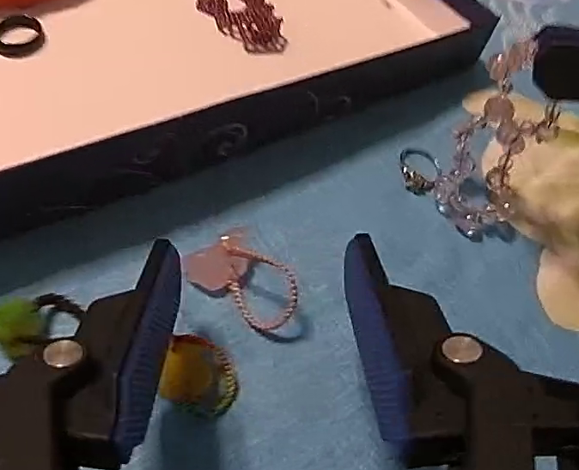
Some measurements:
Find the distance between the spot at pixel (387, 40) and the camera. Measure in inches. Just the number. 9.5
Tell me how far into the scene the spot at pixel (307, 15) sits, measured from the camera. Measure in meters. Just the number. 0.239
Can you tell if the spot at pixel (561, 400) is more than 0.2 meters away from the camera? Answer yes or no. No
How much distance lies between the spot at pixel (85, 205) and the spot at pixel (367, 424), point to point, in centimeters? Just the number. 10.3
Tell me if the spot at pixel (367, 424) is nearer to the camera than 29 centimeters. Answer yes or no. Yes
